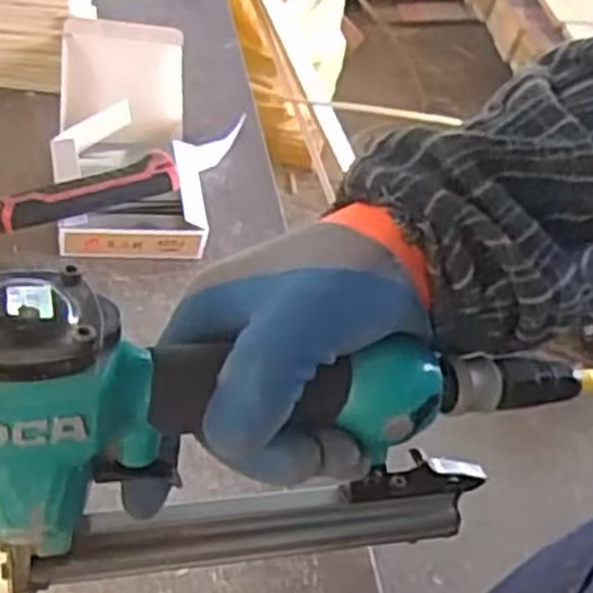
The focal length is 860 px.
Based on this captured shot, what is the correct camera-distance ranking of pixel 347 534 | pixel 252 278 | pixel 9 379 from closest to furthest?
pixel 9 379
pixel 252 278
pixel 347 534

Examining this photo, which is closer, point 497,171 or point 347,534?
point 497,171

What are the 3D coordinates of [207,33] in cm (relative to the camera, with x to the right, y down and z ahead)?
(-10.4, -30.0, 97.6)

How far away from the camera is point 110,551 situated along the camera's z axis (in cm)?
36.3

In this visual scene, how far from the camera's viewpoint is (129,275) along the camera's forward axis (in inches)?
27.45

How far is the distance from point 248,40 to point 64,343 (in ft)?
5.02

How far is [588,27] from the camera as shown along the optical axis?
233.0 centimetres

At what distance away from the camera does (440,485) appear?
16.33 inches

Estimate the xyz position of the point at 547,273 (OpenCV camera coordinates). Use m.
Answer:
(0.096, -0.009, 0.356)

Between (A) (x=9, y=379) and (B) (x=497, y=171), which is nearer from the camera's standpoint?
(A) (x=9, y=379)

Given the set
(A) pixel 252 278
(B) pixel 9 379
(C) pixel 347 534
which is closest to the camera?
(B) pixel 9 379

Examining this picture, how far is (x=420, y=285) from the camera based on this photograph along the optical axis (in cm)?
34.9

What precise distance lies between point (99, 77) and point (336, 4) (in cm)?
119.5

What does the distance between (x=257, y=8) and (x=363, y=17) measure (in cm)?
82.9

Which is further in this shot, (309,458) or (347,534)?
(347,534)

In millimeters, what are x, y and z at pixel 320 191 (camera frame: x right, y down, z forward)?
(50, -245, 2027)

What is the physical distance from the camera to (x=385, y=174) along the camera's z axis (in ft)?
1.14

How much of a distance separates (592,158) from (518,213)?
36 millimetres

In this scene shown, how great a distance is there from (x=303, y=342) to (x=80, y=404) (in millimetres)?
82

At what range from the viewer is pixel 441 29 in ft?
8.40

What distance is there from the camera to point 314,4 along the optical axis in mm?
1813

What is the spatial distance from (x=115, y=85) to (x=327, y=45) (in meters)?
1.13

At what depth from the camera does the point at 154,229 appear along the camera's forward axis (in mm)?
697
